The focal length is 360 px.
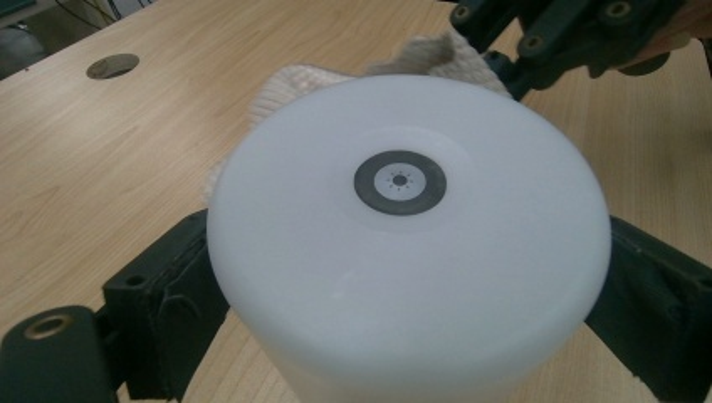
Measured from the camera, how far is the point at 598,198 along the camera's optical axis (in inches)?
2.51

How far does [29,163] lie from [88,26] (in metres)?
1.41

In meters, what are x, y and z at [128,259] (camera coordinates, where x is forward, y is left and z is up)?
(0.207, 0.130, -0.034)

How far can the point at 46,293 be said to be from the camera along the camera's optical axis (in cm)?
19.5

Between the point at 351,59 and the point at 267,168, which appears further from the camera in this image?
the point at 351,59

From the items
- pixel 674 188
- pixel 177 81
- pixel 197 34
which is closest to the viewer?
pixel 674 188

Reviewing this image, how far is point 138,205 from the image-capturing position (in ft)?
0.77

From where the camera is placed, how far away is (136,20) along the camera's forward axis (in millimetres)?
421

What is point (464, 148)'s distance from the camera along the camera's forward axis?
0.07m

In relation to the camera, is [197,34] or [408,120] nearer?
[408,120]

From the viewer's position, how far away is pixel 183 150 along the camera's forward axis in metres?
0.27

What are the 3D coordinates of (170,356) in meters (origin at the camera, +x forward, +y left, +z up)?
(0.065, 0.033, -0.028)

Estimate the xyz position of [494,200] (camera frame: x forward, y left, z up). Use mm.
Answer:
(63, -24, 0)

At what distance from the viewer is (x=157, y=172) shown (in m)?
0.25

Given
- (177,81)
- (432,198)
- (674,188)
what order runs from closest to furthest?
(432,198), (674,188), (177,81)

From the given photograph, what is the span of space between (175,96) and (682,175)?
0.38 meters

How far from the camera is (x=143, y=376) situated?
0.06m

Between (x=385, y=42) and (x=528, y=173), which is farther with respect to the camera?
(x=385, y=42)

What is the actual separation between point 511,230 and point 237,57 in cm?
35.6

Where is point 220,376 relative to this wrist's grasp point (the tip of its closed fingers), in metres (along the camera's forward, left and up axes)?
(0.052, 0.071, -0.073)

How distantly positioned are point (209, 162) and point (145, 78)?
149 millimetres

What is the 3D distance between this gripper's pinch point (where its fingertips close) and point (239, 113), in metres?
0.22

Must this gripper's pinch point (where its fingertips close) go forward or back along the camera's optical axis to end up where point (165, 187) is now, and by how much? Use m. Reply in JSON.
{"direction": "forward", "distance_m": 0.131}

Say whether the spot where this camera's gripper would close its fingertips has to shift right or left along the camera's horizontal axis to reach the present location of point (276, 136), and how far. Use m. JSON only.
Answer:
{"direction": "left", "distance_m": 0.027}

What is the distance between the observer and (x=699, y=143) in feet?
0.83

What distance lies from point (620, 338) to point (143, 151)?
295 mm
